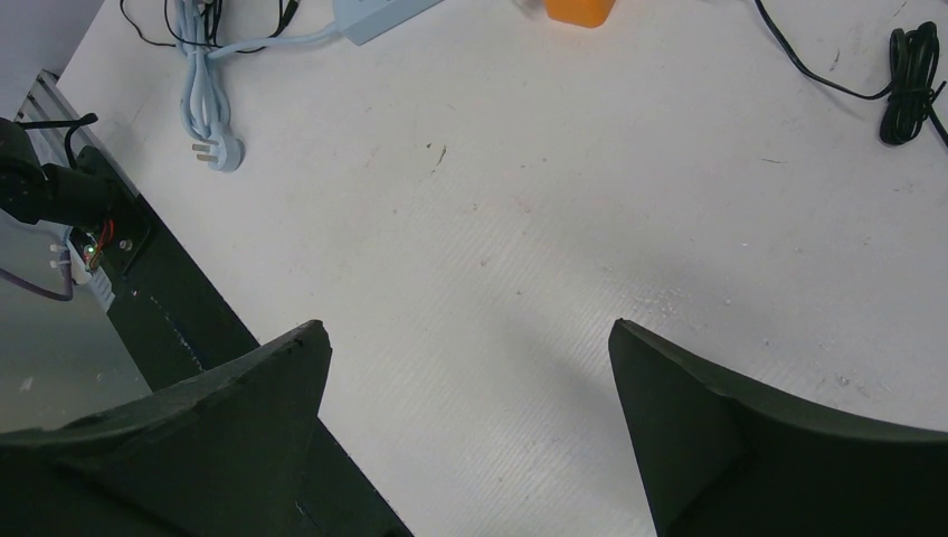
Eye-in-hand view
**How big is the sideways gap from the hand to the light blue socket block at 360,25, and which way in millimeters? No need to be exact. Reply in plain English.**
Laterally, the light blue socket block at 360,25 lies away from the gripper tips by 98 mm left.

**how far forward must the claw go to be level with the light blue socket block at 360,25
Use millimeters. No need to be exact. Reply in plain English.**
Depth-wise, along the approach, the light blue socket block at 360,25 lies in front of the fingers by 349 mm.

